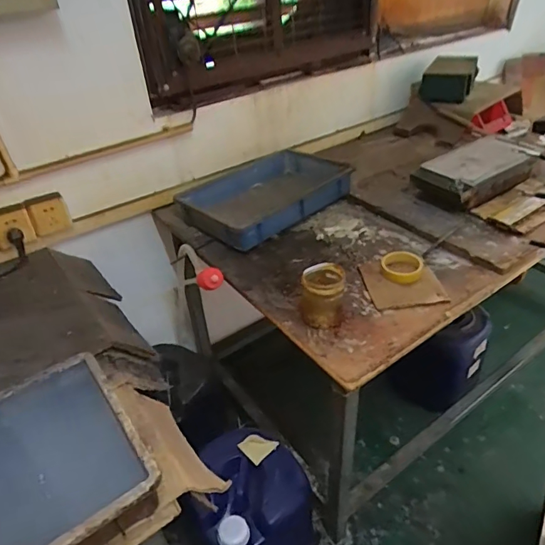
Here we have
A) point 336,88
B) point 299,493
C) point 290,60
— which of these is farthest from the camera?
point 336,88

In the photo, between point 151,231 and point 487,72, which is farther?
point 487,72

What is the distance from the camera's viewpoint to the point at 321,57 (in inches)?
58.67

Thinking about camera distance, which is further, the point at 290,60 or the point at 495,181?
the point at 290,60

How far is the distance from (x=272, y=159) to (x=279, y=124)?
122 mm

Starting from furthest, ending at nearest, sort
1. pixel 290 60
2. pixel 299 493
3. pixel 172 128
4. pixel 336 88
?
pixel 336 88 > pixel 290 60 > pixel 172 128 > pixel 299 493

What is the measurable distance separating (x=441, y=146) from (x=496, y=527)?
4.090 feet

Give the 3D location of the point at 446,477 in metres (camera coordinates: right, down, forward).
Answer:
(0.572, 0.675, 1.476)

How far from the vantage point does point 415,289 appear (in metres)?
0.978

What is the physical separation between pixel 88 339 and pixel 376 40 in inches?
59.05

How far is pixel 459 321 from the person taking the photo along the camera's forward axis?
1549 mm

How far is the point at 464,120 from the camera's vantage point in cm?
160.4

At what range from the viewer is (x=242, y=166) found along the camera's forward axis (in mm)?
1434

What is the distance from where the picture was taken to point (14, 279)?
1.065 metres

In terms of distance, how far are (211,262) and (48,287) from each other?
37.6 cm

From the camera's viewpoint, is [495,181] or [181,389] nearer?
[495,181]

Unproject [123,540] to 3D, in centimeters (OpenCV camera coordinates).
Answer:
(-19.8, 35.6, 59.5)

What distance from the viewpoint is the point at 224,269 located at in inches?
43.29

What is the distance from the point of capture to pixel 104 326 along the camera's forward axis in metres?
0.950

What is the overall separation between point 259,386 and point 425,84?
128.6cm

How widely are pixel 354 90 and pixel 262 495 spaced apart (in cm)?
140.6

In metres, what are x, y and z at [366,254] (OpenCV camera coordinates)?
(0.238, -0.047, 1.143)

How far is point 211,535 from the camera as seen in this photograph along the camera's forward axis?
1060 mm
